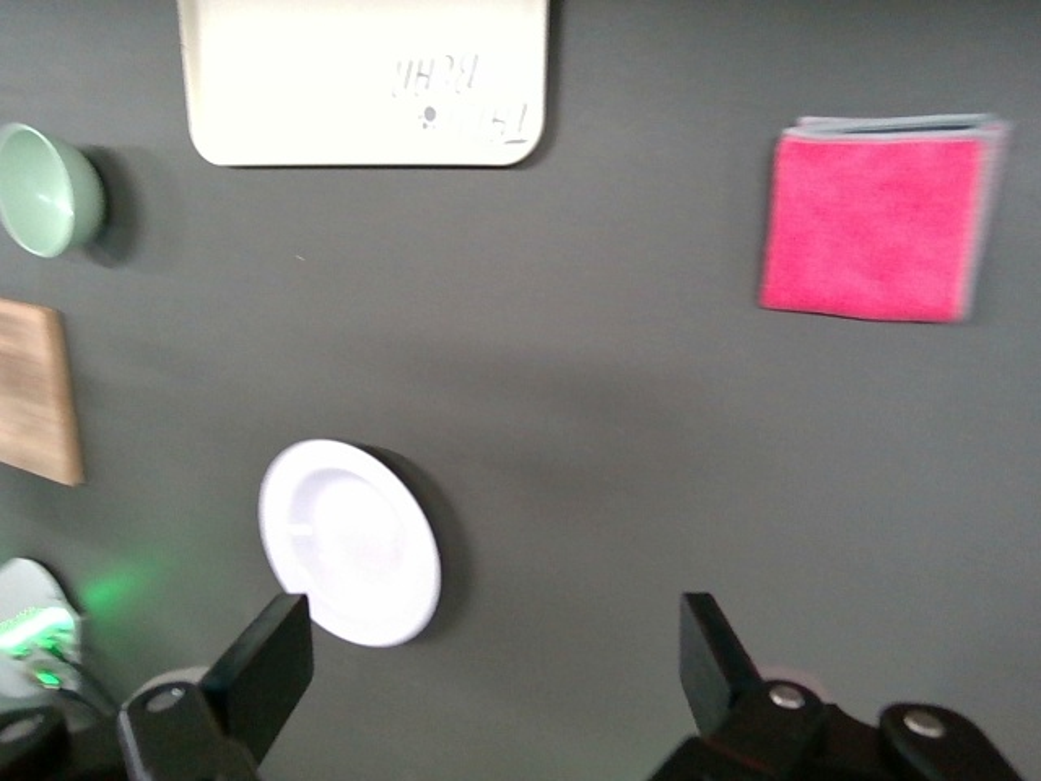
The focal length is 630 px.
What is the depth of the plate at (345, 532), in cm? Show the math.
Real span: about 22.4 cm
Edges: (274, 462), (427, 624)
Span in pixels = sqrt((427 - 274)^2 + (624 - 462)^2) = 223 px
Distance = focal length * real span / span in pixels = 630 * 22.4 / 223 = 63.3 cm
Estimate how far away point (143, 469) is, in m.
0.792
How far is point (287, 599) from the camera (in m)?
0.146
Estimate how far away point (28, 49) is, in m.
0.707
